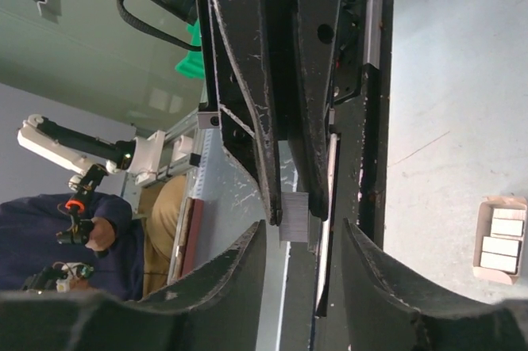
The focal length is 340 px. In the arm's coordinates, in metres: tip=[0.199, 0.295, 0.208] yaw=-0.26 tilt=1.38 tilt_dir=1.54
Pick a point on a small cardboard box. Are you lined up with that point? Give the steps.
Small cardboard box: at (515, 204)
Spot straight below the gripper: (483, 271)
Error right in the picture ≈ 0.032 m
Error up in the picture ≈ 0.048 m
Picture right, in the arm's axes = (cos(yaw), sin(yaw)) = (cos(-0.26), sin(-0.26)) = (0.966, -0.257)
Picture up, in the arm's axes = (-sin(yaw), cos(yaw)) = (0.257, 0.966)
Move = error right × picture right + error up × picture up = 0.032 × (0.966, -0.257) + 0.048 × (0.257, 0.966) = (0.043, 0.038) m
New position = tip + move = (0.199, 0.295) + (0.043, 0.038) = (0.242, 0.333) m
Distance to move = √(0.043² + 0.038²) = 0.057 m
Lined up (within 0.02 m)? 0.057 ≥ 0.02, so no
